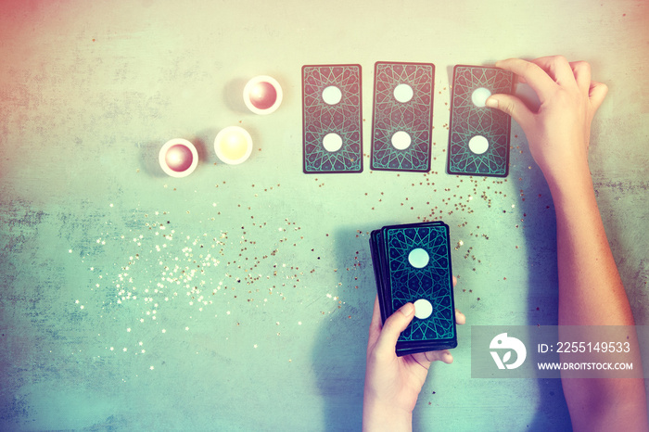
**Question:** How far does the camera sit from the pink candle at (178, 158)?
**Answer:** 47.8 cm.

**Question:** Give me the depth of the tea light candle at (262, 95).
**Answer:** 47.5 cm.

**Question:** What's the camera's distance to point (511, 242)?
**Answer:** 48.5 cm.

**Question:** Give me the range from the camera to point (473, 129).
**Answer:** 47.8 cm.

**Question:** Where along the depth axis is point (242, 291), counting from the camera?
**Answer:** 49.3 cm.

